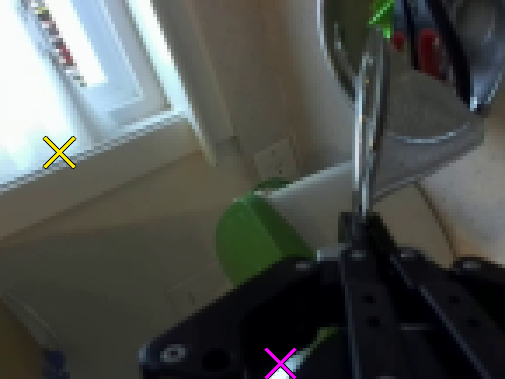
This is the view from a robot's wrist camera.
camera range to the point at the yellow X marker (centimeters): 57.3
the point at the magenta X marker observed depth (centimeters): 11.1
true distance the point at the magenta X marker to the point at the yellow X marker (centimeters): 55.0
